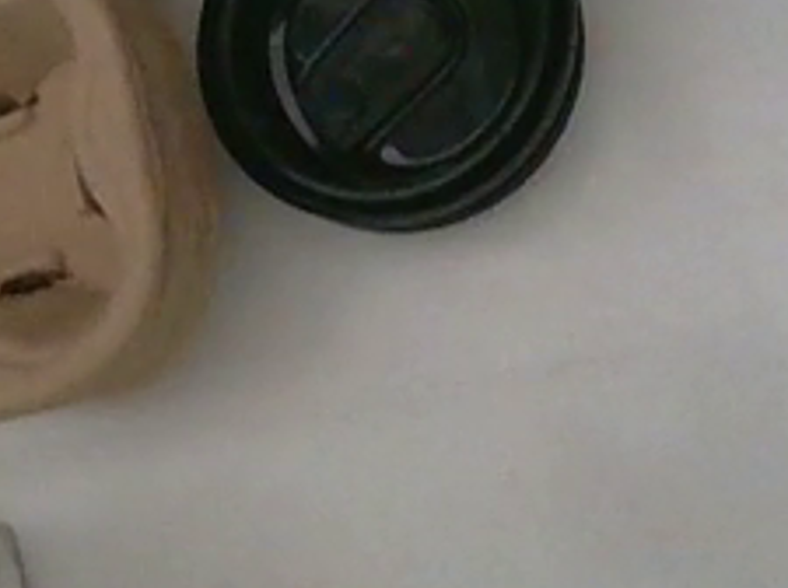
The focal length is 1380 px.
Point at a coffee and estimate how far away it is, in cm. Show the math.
Position in the image: (394, 36)
Opposite edges: (197, 38), (583, 38)
Apparent size = 583 - 197 = 386 px
Physical size ≈ 9.1 cm
Depth = focal length × physical size / apparent size = 1380 × 9.1 / 386 = 32.5 cm
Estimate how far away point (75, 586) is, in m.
0.373
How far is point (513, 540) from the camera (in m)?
0.340
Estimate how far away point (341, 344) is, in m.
0.357
